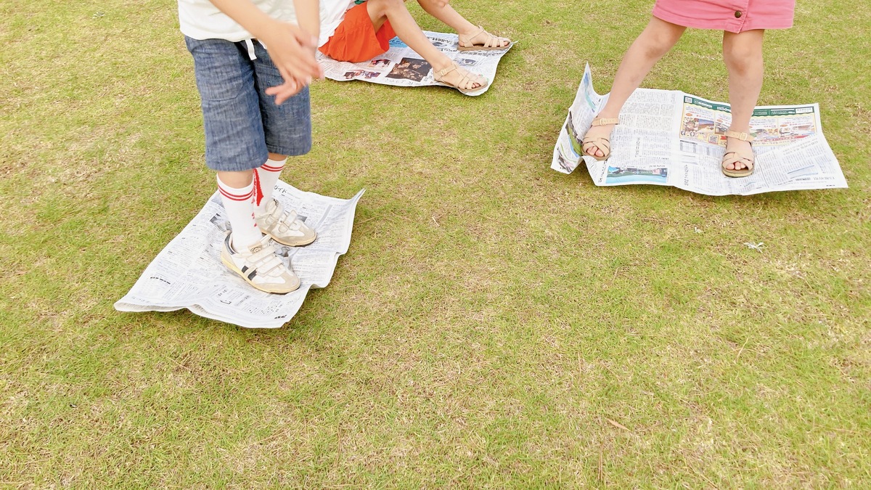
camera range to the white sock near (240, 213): 1.56 m
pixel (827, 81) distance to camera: 2.29 m
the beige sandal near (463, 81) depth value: 2.26 m
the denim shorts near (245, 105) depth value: 1.44 m
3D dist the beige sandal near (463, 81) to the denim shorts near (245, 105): 0.97 m
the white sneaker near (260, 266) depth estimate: 1.61 m
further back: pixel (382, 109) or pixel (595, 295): pixel (382, 109)
